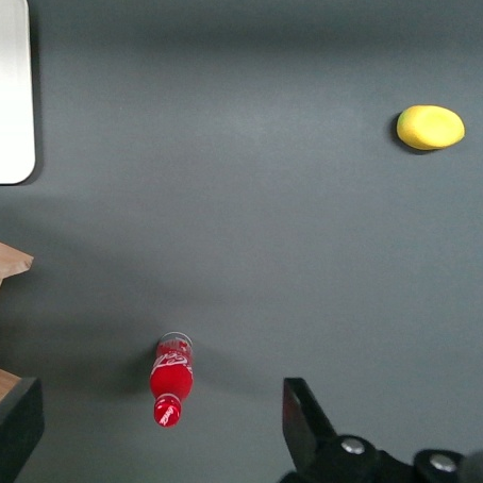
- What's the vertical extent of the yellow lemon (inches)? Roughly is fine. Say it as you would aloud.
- two inches
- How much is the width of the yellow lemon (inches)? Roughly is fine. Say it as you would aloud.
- two inches
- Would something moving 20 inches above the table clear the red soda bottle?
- yes
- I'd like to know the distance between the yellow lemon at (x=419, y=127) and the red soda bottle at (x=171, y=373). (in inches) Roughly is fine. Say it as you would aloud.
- seventeen inches
